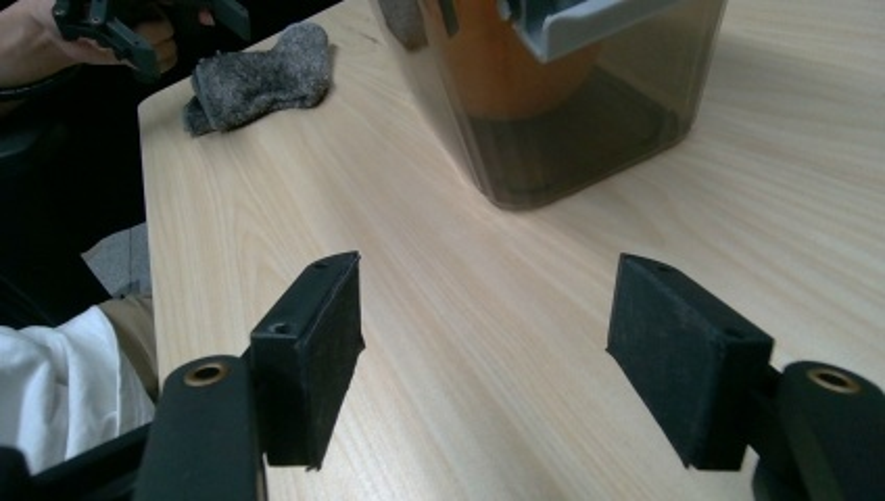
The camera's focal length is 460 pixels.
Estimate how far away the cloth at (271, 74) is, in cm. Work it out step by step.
Real size ≈ 13.7 cm
Edge pixels: (194, 96), (333, 57)
Size in the image = √((333 - 194)² + (96 - 57)²) = 144 px
Depth = focal length · real size / size in the image = 460 · 13.7 / 144 = 43.8 cm
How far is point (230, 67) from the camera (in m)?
0.416
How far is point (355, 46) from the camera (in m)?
0.488
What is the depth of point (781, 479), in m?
0.061
